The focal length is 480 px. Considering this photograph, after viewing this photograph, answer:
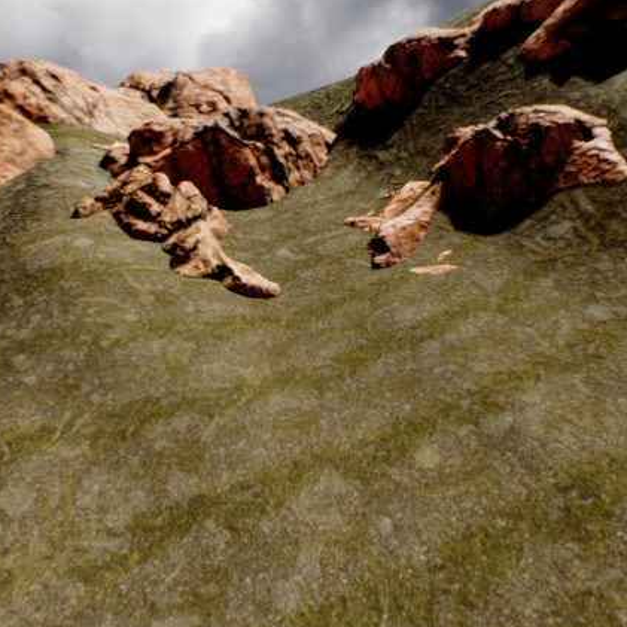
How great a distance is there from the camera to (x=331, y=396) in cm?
1361

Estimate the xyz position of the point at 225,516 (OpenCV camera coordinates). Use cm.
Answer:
(-194, 443, 1126)

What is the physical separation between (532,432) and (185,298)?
12.1m

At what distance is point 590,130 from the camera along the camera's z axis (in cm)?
1724

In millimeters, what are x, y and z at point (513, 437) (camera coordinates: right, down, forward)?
(4508, 2719, 11078)

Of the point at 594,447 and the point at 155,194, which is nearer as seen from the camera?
the point at 594,447

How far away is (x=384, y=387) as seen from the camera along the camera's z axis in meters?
13.4

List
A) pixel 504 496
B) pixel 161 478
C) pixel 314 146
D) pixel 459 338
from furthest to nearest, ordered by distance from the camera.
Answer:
1. pixel 314 146
2. pixel 459 338
3. pixel 161 478
4. pixel 504 496

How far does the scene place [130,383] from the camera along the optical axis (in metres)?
14.5

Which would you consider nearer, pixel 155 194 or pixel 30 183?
pixel 155 194

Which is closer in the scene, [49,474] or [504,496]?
[504,496]

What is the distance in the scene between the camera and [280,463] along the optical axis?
39.6 feet

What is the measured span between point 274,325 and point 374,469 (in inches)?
266

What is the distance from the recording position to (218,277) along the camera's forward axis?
19126mm

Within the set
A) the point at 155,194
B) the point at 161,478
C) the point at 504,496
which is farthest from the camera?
the point at 155,194

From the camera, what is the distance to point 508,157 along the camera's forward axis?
18.0 metres

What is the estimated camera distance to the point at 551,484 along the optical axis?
32.7ft

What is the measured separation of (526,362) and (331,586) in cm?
719

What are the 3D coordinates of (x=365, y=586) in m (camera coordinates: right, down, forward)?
(1.00, 5.06, 9.64)

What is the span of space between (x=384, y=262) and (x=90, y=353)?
10716 millimetres

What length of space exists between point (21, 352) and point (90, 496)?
6.05 m

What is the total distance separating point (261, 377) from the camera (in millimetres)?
14555

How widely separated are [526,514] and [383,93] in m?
27.0
